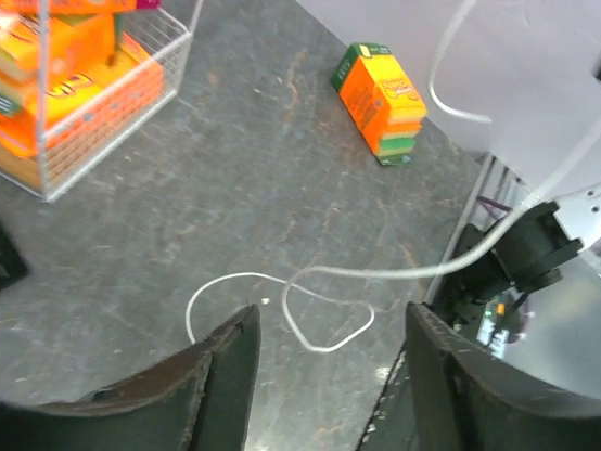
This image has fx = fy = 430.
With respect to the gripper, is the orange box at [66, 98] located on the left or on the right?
It's left for the orange box at [66, 98].
